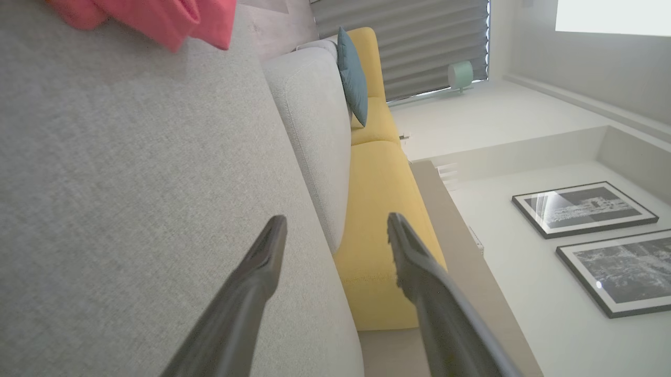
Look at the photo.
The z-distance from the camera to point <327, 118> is 0.83 metres.
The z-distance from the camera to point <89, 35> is 0.13 metres.
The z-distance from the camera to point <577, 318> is 1.02 metres.
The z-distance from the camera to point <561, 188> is 1.70 metres.
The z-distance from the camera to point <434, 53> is 3.28 metres.
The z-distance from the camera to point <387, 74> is 3.47 metres.
